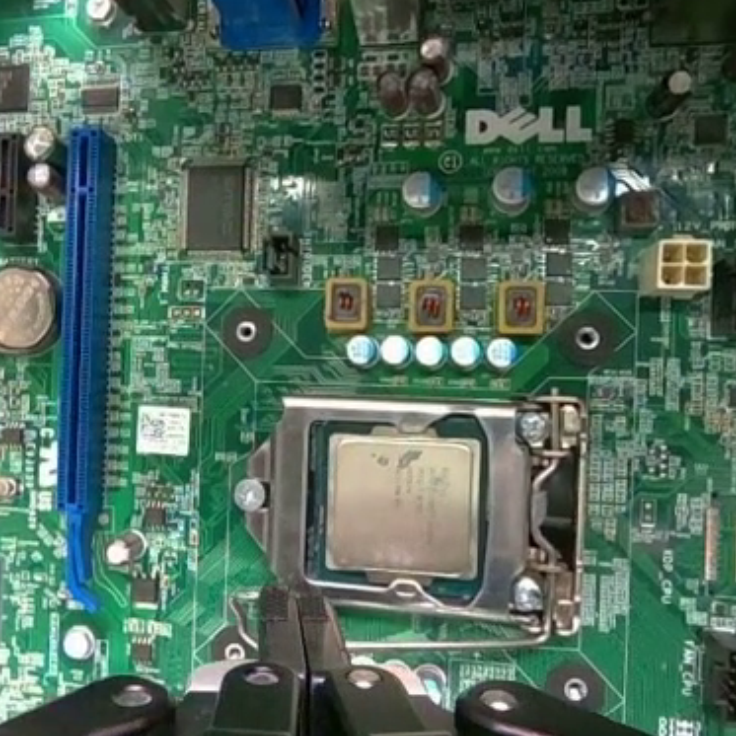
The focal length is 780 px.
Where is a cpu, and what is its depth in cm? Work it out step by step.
Pixel: (405, 504)
Opposite edges: (328, 503), (478, 508)
Size in the image = √((478 − 328)² + (508 − 503)²) = 150 px
Physical size ≈ 3.2 cm
Distance = focal length × physical size ÷ size in the image = 780 × 3.2 ÷ 150 = 16.6 cm
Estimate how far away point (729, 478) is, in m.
0.161
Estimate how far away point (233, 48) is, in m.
0.185
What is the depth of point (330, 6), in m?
0.179
